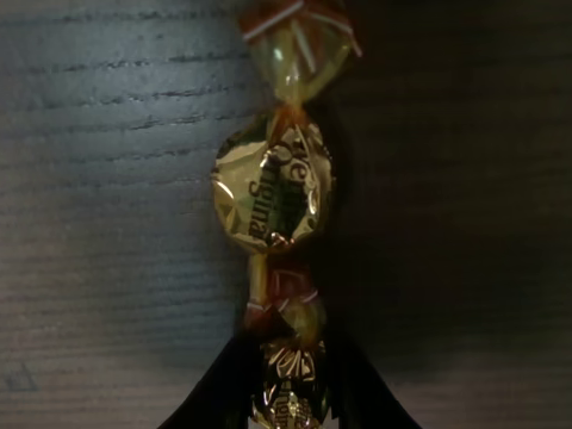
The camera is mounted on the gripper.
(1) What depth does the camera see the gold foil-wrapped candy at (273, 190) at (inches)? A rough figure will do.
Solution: 3 inches.
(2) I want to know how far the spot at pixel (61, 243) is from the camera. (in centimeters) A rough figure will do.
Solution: 9 centimeters.
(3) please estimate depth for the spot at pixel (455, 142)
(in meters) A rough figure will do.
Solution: 0.08 meters.
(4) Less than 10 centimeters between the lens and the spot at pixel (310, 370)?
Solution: Yes.
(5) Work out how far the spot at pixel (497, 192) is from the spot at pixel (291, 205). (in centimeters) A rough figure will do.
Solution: 4 centimeters.
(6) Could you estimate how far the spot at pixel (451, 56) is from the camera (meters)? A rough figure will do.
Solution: 0.07 meters.
